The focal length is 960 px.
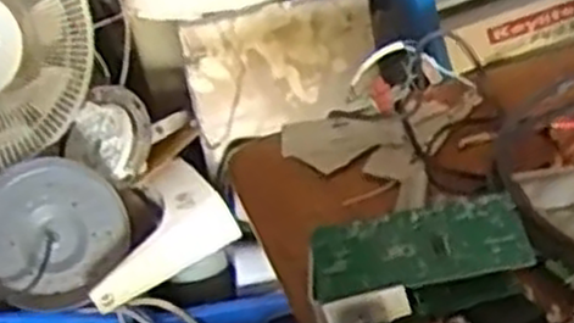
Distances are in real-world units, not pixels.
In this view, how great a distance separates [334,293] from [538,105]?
0.283m

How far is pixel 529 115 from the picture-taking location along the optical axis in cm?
81.2

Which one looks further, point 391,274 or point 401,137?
point 401,137

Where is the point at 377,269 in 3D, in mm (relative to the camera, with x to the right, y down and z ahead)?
(61, 73, 648)

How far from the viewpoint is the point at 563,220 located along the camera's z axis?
71.7cm

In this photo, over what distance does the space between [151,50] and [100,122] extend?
212 millimetres

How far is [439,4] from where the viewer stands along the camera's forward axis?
1.196 m

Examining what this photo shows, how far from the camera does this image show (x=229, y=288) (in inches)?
51.26

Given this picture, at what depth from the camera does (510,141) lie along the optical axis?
794 mm

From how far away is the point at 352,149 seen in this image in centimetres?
84.4

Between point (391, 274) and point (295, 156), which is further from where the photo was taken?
point (295, 156)

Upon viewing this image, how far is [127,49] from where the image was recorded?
1491 mm

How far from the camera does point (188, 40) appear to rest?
4.144ft

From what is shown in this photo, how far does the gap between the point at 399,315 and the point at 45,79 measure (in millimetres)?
784

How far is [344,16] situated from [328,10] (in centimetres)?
2.4

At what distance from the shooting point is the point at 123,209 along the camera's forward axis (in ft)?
4.166

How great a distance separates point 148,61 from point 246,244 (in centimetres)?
37.5

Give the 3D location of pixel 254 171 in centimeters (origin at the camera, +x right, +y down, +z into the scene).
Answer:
(-3.0, 0.9, 87.8)

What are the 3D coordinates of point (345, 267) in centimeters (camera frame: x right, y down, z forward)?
(4.0, 7.3, 65.8)

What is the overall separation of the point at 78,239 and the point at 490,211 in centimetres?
73.8
